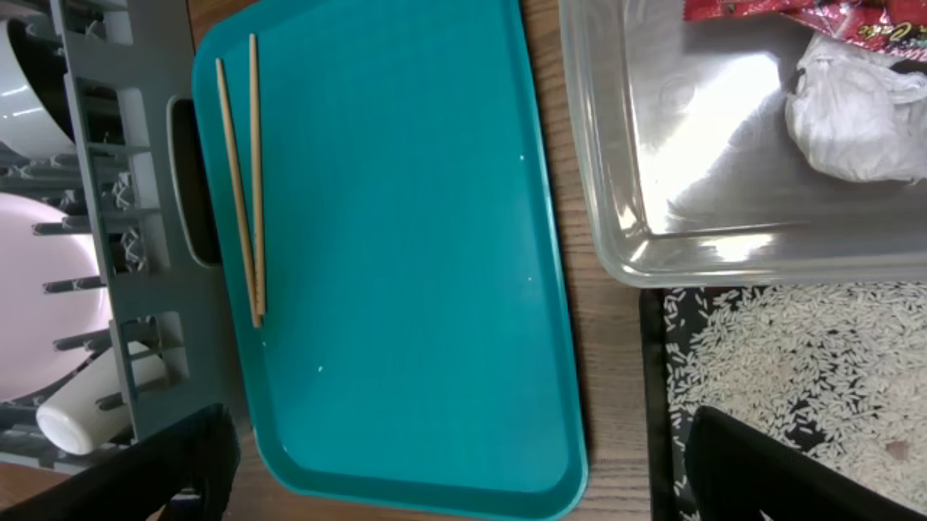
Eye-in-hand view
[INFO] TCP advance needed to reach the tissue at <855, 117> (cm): 14.3
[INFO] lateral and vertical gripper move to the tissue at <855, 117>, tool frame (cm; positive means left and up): -17.4, 4.2
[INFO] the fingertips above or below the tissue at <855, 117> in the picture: below
